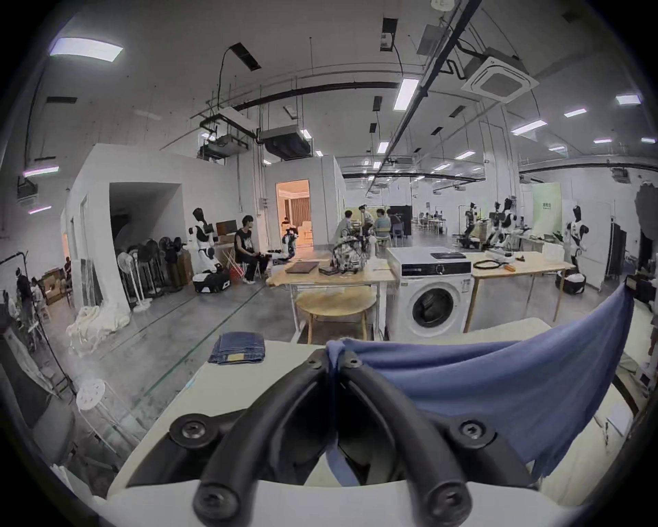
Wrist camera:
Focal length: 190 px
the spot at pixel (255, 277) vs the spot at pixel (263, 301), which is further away The spot at pixel (255, 277)
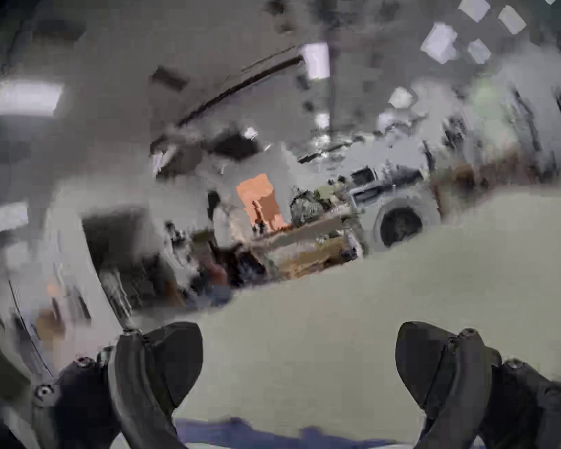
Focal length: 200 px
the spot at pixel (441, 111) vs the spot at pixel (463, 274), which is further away The spot at pixel (441, 111)
